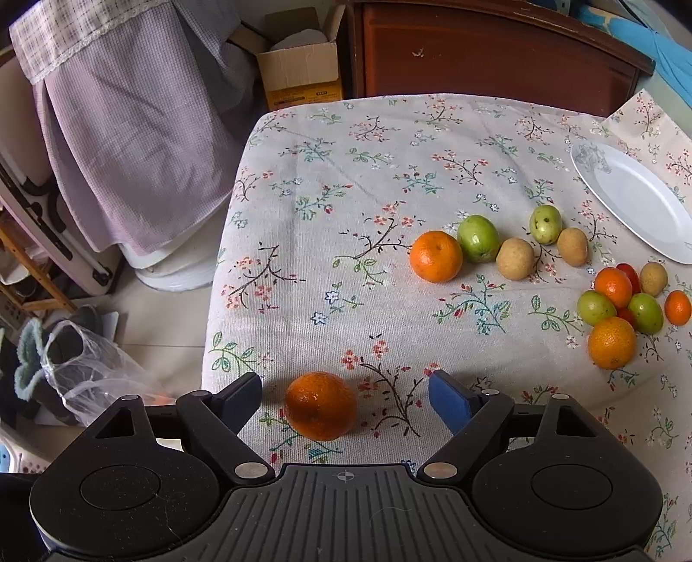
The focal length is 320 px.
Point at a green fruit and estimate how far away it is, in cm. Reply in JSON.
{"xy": [478, 238], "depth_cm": 19.5}
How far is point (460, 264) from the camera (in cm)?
19.3
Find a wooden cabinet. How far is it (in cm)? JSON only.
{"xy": [489, 52], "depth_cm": 28.9}
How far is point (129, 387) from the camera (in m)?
0.366
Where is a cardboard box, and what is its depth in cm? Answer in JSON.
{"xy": [299, 65], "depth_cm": 40.5}
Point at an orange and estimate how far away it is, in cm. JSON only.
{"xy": [321, 405], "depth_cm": 13.5}
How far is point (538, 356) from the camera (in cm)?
17.0
